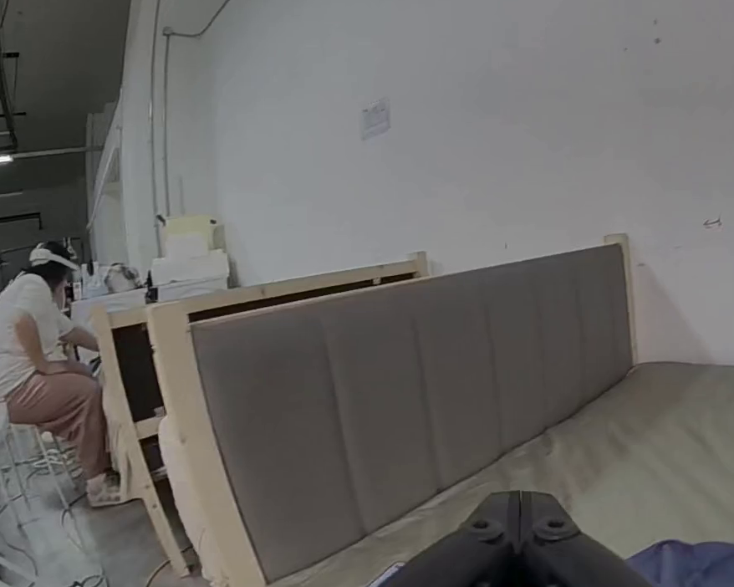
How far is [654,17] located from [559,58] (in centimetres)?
33.7

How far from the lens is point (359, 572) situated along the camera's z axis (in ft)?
1.861

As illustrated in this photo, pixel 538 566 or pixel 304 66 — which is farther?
pixel 304 66

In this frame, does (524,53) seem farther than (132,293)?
No

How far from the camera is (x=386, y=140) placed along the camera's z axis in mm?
1991

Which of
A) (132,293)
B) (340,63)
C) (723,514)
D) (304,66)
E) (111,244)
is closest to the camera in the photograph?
(723,514)

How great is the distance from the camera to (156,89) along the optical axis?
393.7cm

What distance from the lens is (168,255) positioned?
133.88 inches

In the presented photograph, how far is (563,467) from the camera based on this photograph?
0.722 meters

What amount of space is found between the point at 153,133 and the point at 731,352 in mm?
4471

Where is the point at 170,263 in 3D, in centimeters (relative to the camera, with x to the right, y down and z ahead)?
(-144.9, -20.6, 335.9)

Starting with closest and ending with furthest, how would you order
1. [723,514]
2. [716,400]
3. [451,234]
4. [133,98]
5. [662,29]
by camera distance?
[723,514] < [716,400] < [662,29] < [451,234] < [133,98]

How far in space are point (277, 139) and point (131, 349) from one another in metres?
1.704

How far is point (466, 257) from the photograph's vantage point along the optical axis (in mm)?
1722

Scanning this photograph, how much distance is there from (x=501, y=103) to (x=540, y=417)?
1.092m

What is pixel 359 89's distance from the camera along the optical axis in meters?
2.108

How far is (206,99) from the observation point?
148.47 inches

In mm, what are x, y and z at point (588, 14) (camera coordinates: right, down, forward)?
(617, -869, 1169)

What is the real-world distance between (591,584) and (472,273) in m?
0.764

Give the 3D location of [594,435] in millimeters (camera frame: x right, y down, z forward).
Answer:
(424, 280, 808)

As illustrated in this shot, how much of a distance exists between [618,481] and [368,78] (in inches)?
76.76

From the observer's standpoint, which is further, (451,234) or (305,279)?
(451,234)

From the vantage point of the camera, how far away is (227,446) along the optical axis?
56.3 cm
